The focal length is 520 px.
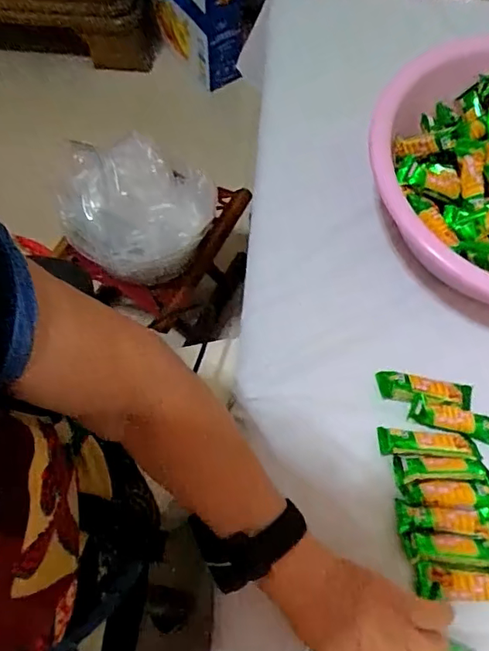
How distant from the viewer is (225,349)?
0.58m

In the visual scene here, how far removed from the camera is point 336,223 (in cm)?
62.5

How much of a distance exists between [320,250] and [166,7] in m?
0.92

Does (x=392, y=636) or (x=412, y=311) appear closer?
(x=392, y=636)

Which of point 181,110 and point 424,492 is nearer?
point 424,492

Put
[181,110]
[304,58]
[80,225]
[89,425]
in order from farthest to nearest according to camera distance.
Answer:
[181,110] > [304,58] > [80,225] > [89,425]

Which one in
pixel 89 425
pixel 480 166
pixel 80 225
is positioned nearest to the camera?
pixel 89 425

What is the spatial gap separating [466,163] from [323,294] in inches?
7.81

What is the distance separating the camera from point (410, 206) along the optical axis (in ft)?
1.62

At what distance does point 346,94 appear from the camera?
2.970 ft

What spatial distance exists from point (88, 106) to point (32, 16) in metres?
0.39

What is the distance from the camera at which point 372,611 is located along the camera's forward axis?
1.253ft

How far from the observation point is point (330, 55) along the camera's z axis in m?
0.83

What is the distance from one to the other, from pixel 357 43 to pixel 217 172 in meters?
0.38

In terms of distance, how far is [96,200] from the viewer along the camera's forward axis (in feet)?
2.46

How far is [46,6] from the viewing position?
4.190ft

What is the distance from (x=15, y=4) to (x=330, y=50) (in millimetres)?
901

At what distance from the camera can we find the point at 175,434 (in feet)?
1.18

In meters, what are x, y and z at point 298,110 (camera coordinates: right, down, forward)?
(0.093, -0.372, 0.902)

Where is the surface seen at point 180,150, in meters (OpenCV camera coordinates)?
(-0.128, -0.352, 1.045)

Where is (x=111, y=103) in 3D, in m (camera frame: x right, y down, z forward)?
(-0.287, -0.479, 1.125)

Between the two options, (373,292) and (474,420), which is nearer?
(474,420)

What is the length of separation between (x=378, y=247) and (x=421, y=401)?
0.622ft
